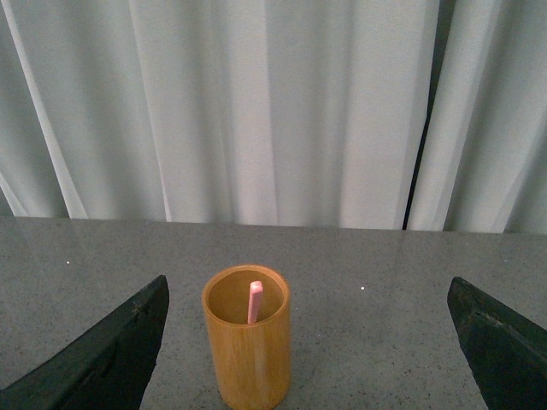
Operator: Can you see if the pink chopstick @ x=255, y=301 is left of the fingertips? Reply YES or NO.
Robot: YES
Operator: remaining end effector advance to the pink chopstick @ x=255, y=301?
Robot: approximately 9.5 centimeters
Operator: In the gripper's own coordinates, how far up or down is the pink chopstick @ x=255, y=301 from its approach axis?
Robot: down 10.3 centimeters
